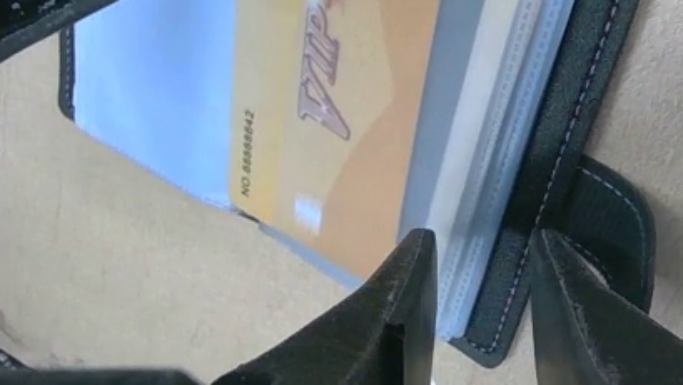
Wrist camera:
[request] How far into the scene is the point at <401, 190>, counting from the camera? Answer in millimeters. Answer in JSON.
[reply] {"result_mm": 167}
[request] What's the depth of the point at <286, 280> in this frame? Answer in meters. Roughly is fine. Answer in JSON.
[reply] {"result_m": 0.22}
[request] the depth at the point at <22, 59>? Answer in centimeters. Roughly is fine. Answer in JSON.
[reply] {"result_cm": 27}
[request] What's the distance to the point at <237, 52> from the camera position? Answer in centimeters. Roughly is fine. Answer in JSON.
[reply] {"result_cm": 19}
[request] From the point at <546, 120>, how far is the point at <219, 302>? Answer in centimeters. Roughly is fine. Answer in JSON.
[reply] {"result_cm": 14}
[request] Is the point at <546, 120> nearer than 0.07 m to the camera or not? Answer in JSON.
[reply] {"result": false}
